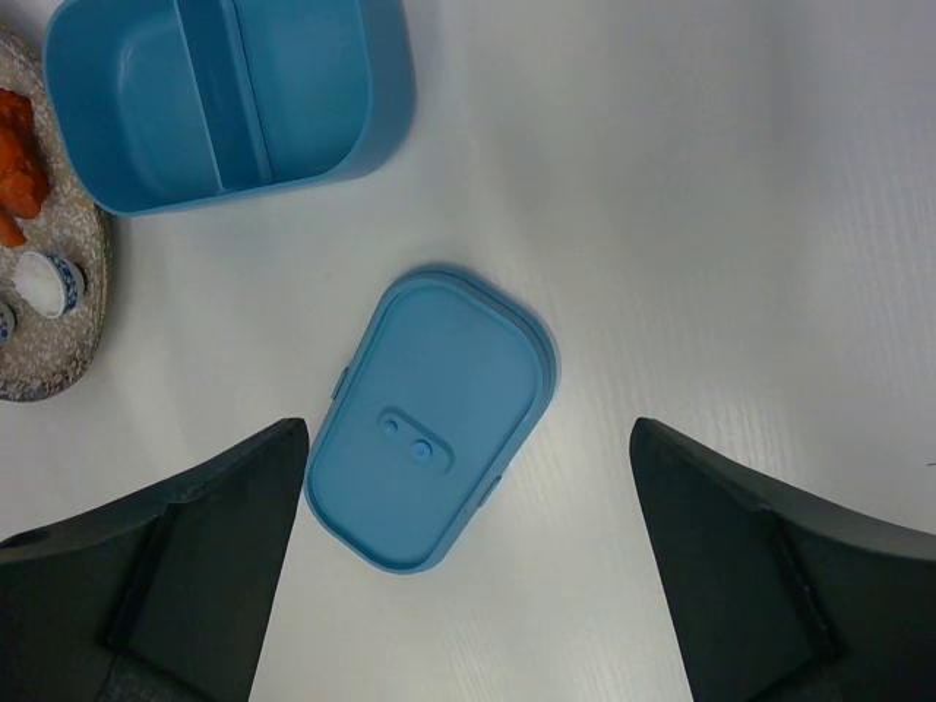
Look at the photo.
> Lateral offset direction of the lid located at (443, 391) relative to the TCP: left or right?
Going by the photo, left.
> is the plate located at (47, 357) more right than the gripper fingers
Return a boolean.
False
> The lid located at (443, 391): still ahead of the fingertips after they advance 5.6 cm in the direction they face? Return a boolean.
True
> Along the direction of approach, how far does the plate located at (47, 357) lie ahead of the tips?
Roughly 0.181 m ahead of the tips.
